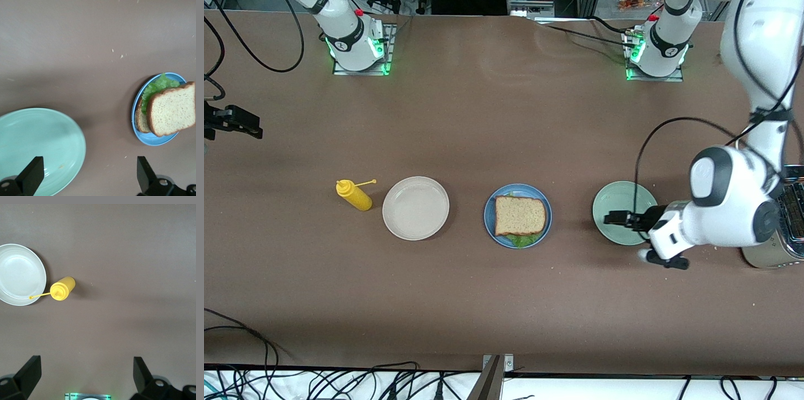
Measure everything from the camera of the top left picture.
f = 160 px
After going 10 centimetres forward, am I still short of the blue plate at [152, 139]? Format: JSON
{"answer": true}
How far is the sandwich at [172, 109] in front of your fingers, counting only the gripper's forward direction? Use centimeters. Format: JSON
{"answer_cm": 21.2}
The pale green plate at [21, 143] — depth? Use centimeters. Format: JSON
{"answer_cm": 29.5}
Aligning with the sandwich at [172, 109]. Lateral correction? Vertical correction? Use centimeters. Format: JSON Positive means left and down.
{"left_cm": -17.9, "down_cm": -2.0}
In which direction and by how much should the end effector translate sideways to align with the blue plate at [152, 139]? Use centimeters. Format: JSON Positive means left.
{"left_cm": -15.1}
The pale green plate at [21, 143], relative to the gripper: left side or right side? Format: JSON
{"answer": "left"}
